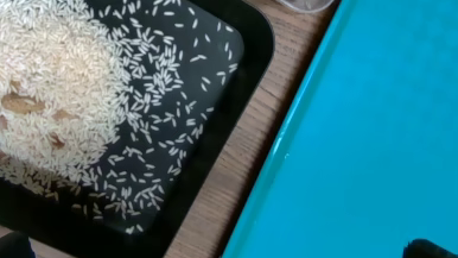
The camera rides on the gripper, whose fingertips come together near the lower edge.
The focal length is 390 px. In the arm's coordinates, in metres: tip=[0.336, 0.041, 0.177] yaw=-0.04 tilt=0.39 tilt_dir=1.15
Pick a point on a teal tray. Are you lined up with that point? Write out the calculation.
Teal tray: at (436, 146)
Where the gripper would land: (179, 140)
Gap right in the picture ≈ 0.199 m
Gap up in the picture ≈ -0.008 m
Picture right, in the arm's axes = (cos(yaw), sin(yaw)) = (cos(-0.04), sin(-0.04)) = (0.999, -0.040)
Picture up, in the arm's axes = (-sin(yaw), cos(yaw)) = (0.040, 0.999)
Move = gap right × picture right + gap up × picture up = 0.199 × (0.999, -0.040) + (-0.008) × (0.040, 0.999) = (0.198, -0.016) m
New position = tip + move = (0.336, 0.041) + (0.198, -0.016) = (0.534, 0.025) m
Length of the move = √(0.198² + (-0.016)²) = 0.199 m
Lined up (within 0.02 m)? 0.199 ≥ 0.02, so no
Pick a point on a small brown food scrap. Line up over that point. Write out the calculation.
Small brown food scrap: at (19, 104)
Where the gripper would land: (179, 140)
Gap right in the picture ≈ -0.105 m
Gap up in the picture ≈ 0.026 m
Picture right, in the arm's axes = (cos(yaw), sin(yaw)) = (cos(-0.04), sin(-0.04)) = (0.999, -0.040)
Picture up, in the arm's axes = (-sin(yaw), cos(yaw)) = (0.040, 0.999)
Move = gap right × picture right + gap up × picture up = -0.105 × (0.999, -0.040) + 0.026 × (0.040, 0.999) = (-0.104, 0.030) m
New position = tip + move = (0.336, 0.041) + (-0.104, 0.030) = (0.232, 0.071) m
Length of the move = √((-0.104)² + 0.030²) = 0.108 m
Lined up before moving (within 0.02 m)? 0.108 ≥ 0.02, so no
